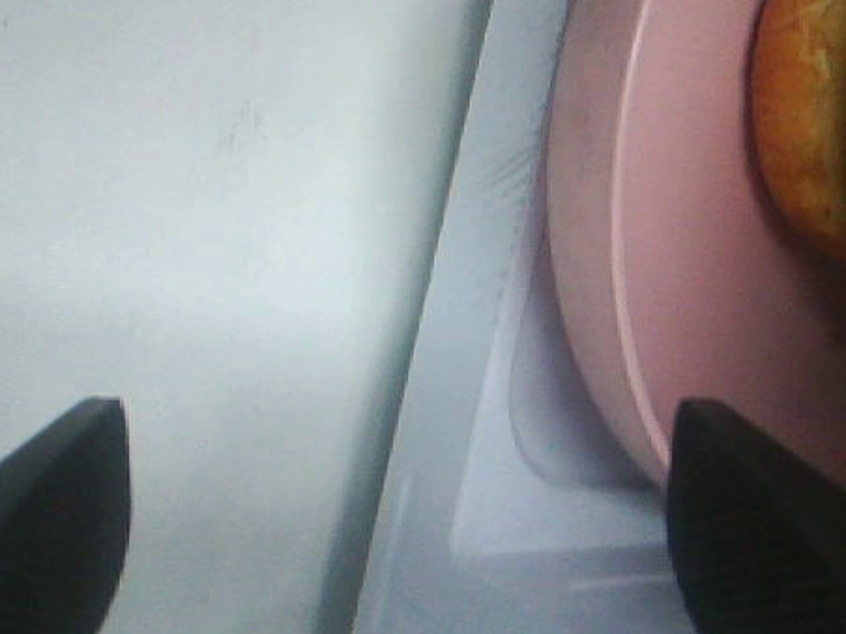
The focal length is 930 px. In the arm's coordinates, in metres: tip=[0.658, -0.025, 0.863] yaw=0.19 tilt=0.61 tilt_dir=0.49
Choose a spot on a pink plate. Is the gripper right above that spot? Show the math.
Pink plate: at (704, 182)
Going straight down, the gripper lands at: (114, 275)
Error right in the picture: about 0.145 m
Error up in the picture: about 0.016 m
Picture right, in the arm's axes = (cos(yaw), sin(yaw)) = (cos(0.19), sin(0.19)) = (0.982, 0.189)
Picture up, in the arm's axes = (-sin(yaw), cos(yaw)) = (-0.189, 0.982)
Move = error right * picture right + error up * picture up = 0.145 * (0.982, 0.189) + 0.016 * (-0.189, 0.982) = (0.139, 0.043) m
Goal = tip + move = (0.658, -0.025) + (0.139, 0.043) = (0.797, 0.018) m
Length of the move = sqrt(0.139^2 + 0.043^2) = 0.145 m
Lined up (within 0.02 m)? 0.145 >= 0.02, so no
